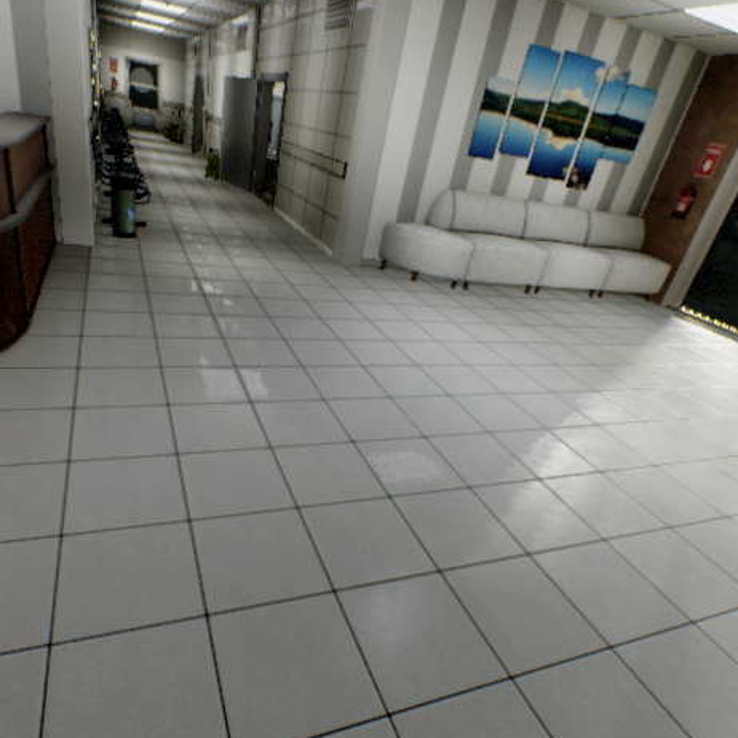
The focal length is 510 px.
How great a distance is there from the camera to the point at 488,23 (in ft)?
20.7

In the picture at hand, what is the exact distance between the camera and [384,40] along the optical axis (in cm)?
587

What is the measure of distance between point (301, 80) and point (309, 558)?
8098 millimetres

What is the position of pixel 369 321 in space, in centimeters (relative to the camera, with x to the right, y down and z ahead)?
(-1, -44, 501)

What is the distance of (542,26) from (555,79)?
0.64 m

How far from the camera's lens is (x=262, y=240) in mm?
7265

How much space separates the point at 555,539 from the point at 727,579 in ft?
2.79

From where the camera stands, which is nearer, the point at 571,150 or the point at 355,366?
the point at 355,366

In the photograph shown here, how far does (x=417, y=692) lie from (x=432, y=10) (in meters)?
6.62

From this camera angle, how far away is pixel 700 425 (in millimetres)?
4299

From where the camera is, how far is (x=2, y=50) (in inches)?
179

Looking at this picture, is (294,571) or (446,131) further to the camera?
(446,131)

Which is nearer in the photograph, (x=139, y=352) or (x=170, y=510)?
(x=170, y=510)

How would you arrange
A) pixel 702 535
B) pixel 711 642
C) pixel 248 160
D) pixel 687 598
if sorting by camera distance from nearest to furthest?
pixel 711 642
pixel 687 598
pixel 702 535
pixel 248 160

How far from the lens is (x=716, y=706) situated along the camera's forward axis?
6.24ft

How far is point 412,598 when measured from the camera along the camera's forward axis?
6.70 feet

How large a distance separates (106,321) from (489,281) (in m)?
4.79

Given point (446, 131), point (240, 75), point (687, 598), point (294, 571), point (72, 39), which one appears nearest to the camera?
point (294, 571)

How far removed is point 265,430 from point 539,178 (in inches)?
246

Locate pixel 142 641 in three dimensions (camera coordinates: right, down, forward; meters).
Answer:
(-0.77, 0.92, 1.62)

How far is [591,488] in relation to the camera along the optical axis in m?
3.10

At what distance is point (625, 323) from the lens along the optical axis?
6.89 m

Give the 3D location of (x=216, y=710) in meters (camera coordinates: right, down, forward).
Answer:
(-0.47, 1.05, 1.47)
